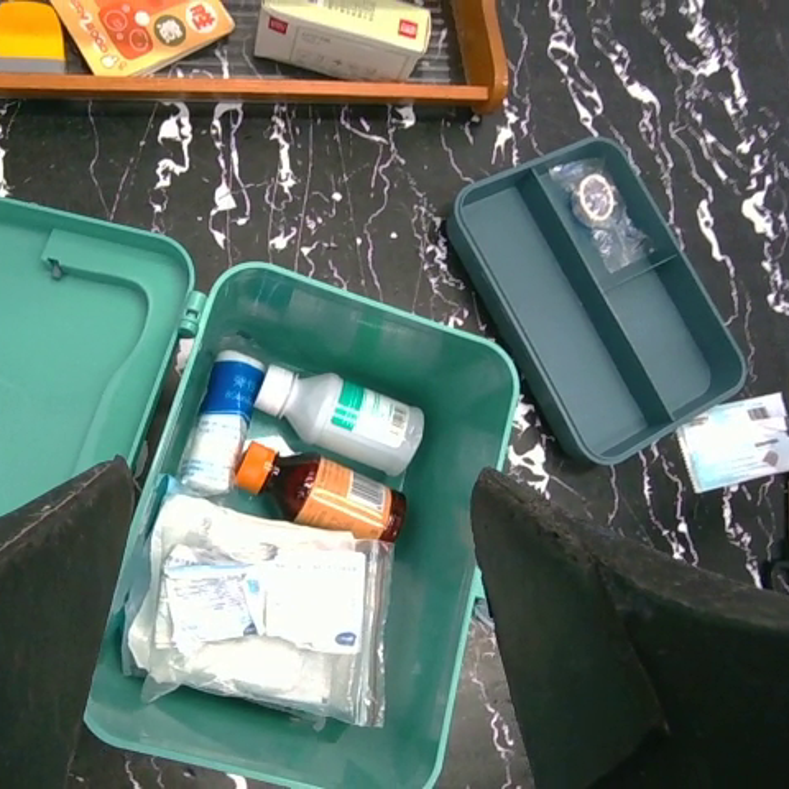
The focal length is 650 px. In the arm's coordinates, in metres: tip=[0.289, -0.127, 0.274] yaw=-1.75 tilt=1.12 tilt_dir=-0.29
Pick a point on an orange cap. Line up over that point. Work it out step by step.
Orange cap: pixel (257, 464)
Spot straight below the gripper: (218, 521)
Error right in the picture ~ 0.021 m
Error up in the picture ~ 0.033 m
Picture right, in the arm's axes = (cos(yaw), sin(yaw)) = (cos(-1.75), sin(-1.75)) = (-0.178, -0.984)
Picture up, in the arm's axes = (-sin(yaw), cos(yaw)) = (0.984, -0.178)
Move = error right * picture right + error up * picture up = 0.021 * (-0.178, -0.984) + 0.033 * (0.984, -0.178) = (0.029, -0.027) m
New position = tip + move = (0.289, -0.127) + (0.029, -0.027) = (0.318, -0.154) m
Length of the move = sqrt(0.029**2 + (-0.027)**2) = 0.040 m
Lined up before the move (within 0.02 m)? 0.040 >= 0.02, so no
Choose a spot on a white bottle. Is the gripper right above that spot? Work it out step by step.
White bottle: pixel (337, 415)
Spot straight below the gripper: (218, 521)
Error right in the picture ~ 0.067 m
Error up in the picture ~ 0.063 m
Picture right, in the arm's axes = (cos(yaw), sin(yaw)) = (cos(-1.75), sin(-1.75)) = (-0.178, -0.984)
Picture up, in the arm's axes = (-sin(yaw), cos(yaw)) = (0.984, -0.178)
Move = error right * picture right + error up * picture up = 0.067 * (-0.178, -0.984) + 0.063 * (0.984, -0.178) = (0.050, -0.077) m
New position = tip + move = (0.289, -0.127) + (0.050, -0.077) = (0.339, -0.204) m
Length of the move = sqrt(0.050**2 + (-0.077)**2) = 0.092 m
Lined up (within 0.02 m)? 0.092 >= 0.02, so no
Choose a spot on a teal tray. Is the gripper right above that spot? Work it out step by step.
Teal tray: pixel (625, 352)
Spot straight below the gripper: (218, 521)
Error right in the picture ~ 0.287 m
Error up in the picture ~ 0.125 m
Picture right, in the arm's axes = (cos(yaw), sin(yaw)) = (cos(-1.75), sin(-1.75)) = (-0.178, -0.984)
Picture up, in the arm's axes = (-sin(yaw), cos(yaw)) = (0.984, -0.178)
Move = error right * picture right + error up * picture up = 0.287 * (-0.178, -0.984) + 0.125 * (0.984, -0.178) = (0.072, -0.305) m
New position = tip + move = (0.289, -0.127) + (0.072, -0.305) = (0.361, -0.432) m
Length of the move = sqrt(0.072**2 + (-0.305)**2) = 0.313 m
Lined up (within 0.02 m)? 0.313 >= 0.02, so no
